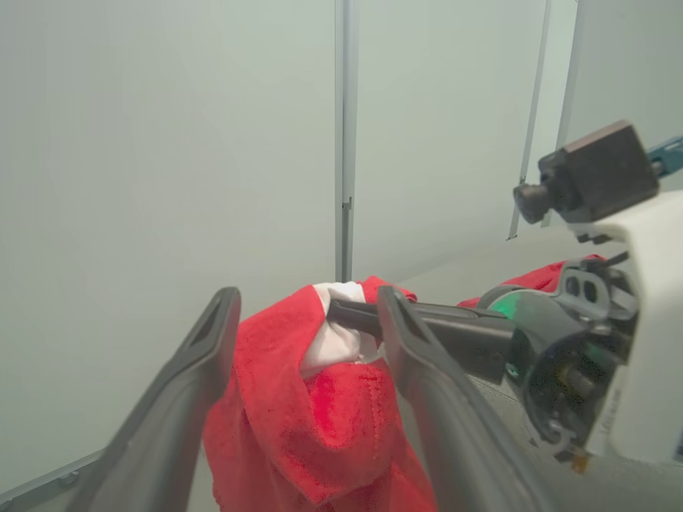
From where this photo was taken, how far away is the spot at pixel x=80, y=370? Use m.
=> around 0.583 metres
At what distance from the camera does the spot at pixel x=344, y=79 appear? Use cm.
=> around 85.8 centimetres
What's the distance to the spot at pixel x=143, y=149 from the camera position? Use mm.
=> around 590 millimetres
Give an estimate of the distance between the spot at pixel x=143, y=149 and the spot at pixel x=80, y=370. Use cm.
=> around 42.0 centimetres
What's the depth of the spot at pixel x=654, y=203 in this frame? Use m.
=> around 0.126 metres
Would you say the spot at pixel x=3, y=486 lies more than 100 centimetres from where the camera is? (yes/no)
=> no
